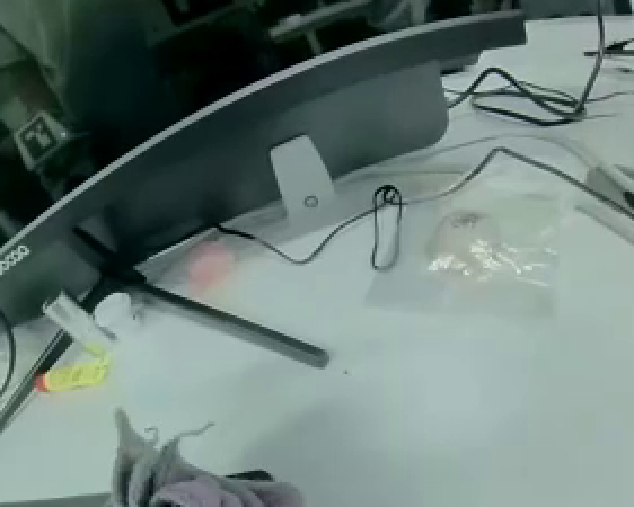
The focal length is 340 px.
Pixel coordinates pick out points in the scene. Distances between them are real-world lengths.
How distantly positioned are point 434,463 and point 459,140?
269 mm

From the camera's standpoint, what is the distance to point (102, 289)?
25.6 centimetres

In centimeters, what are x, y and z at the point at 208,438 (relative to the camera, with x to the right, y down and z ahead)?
(-5.1, 9.0, 14.5)

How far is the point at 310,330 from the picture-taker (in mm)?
189

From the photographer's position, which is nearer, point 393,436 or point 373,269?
point 393,436

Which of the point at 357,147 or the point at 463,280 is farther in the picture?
the point at 357,147

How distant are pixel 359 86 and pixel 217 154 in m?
0.115

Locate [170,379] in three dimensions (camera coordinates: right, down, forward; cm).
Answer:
(-9.0, 7.6, 18.8)

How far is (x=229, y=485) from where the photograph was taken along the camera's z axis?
0.284 ft

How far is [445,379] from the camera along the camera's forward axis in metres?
0.143

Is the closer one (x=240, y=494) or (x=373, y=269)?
(x=240, y=494)

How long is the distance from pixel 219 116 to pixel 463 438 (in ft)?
0.568

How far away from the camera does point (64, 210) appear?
163 millimetres

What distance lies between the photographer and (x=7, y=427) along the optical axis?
0.199 m

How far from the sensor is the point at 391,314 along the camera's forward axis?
0.182 meters

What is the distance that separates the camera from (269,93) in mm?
165

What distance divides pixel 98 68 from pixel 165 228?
0.569ft

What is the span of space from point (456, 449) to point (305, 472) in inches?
2.38

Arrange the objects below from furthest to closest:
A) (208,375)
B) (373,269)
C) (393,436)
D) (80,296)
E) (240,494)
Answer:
(80,296) → (373,269) → (208,375) → (393,436) → (240,494)

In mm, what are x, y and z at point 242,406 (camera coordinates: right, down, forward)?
(-35, 76, 157)

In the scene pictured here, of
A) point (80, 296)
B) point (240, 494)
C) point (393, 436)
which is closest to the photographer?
point (240, 494)

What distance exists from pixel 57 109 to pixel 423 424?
220 mm

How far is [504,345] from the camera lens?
5.86 inches
